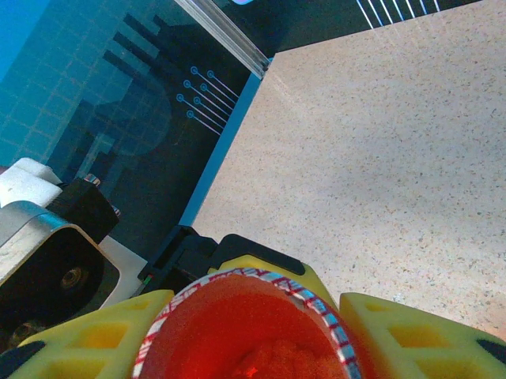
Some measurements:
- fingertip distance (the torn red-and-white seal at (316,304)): 3 cm
